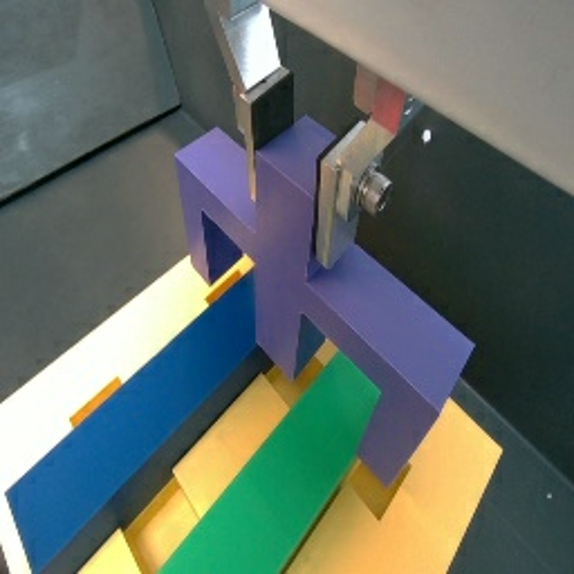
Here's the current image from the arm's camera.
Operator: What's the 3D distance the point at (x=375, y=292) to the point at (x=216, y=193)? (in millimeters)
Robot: I'd say 83 mm.
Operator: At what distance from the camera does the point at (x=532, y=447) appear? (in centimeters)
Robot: Roughly 26.7 cm.
